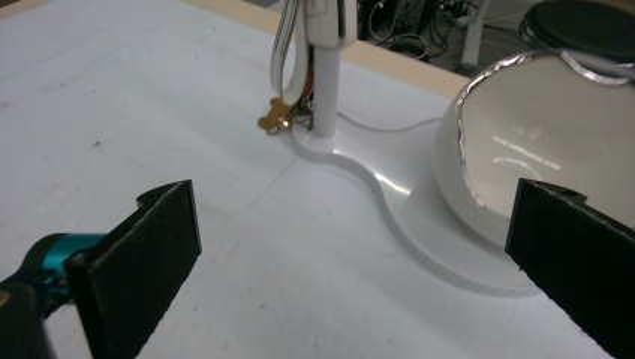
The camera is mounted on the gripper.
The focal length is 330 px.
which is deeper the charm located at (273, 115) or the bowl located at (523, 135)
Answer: charm
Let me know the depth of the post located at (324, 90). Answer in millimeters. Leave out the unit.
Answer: 260
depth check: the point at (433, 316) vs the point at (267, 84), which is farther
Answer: point at (267, 84)
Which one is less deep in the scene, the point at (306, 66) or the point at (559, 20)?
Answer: point at (306, 66)
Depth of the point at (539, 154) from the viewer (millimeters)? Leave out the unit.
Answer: 239
